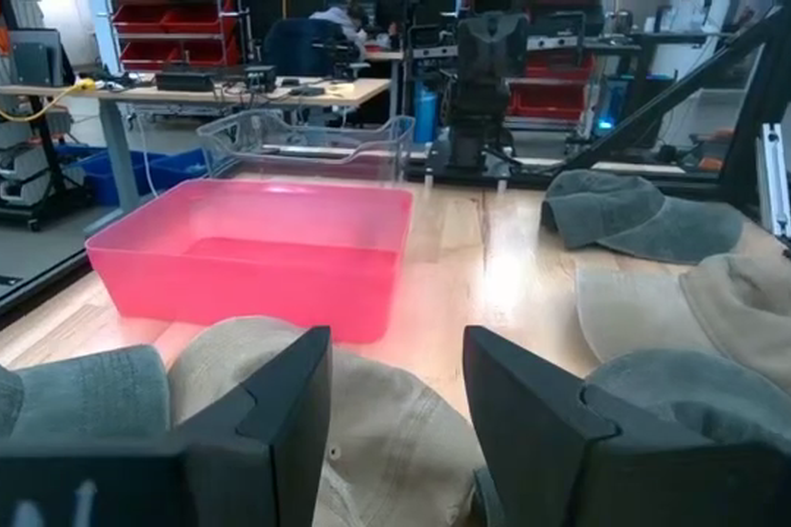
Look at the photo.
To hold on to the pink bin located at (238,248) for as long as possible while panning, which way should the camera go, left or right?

Left

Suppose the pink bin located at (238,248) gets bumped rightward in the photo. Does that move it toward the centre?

Yes

